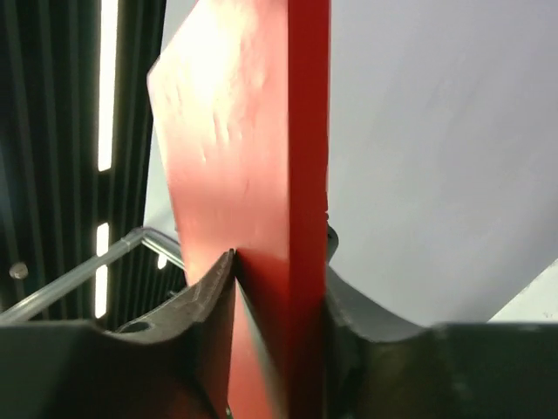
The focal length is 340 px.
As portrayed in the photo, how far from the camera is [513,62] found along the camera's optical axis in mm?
539

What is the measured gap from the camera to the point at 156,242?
118.3 cm

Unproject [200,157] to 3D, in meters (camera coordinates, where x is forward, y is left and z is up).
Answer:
(0.181, 0.041, 0.028)

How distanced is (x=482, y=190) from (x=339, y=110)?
12.40 inches

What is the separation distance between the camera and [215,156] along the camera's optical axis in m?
0.155

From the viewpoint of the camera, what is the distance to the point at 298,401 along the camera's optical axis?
0.111m

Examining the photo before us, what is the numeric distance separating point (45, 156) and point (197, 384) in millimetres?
2061

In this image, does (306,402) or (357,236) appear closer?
(306,402)

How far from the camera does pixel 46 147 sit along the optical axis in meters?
1.712

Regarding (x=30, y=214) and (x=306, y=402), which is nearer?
(x=306, y=402)

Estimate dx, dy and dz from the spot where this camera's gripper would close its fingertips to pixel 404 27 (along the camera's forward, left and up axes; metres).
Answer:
(0.429, -0.219, 0.333)

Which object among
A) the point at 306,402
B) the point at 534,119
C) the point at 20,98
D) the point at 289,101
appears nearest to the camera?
the point at 289,101

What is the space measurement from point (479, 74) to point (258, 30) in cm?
60.7

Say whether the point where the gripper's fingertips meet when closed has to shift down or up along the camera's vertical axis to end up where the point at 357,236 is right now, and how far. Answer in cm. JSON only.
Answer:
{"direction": "down", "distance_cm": 4.2}

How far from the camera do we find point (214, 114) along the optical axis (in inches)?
5.77

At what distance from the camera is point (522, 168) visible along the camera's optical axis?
598 mm

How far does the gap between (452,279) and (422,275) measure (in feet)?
0.208

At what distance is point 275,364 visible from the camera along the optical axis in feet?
0.386

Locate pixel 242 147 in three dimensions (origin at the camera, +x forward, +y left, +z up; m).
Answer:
(0.120, 0.012, 0.022)

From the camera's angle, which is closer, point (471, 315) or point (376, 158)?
point (376, 158)

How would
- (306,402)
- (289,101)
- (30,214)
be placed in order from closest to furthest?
(289,101) < (306,402) < (30,214)

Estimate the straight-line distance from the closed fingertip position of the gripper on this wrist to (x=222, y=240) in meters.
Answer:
0.030

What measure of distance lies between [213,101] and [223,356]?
100 mm

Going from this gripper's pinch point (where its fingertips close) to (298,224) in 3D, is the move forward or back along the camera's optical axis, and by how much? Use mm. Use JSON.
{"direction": "back", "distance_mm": 53}

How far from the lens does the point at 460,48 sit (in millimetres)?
559

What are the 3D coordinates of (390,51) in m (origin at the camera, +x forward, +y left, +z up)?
(0.603, -0.201, 0.282)
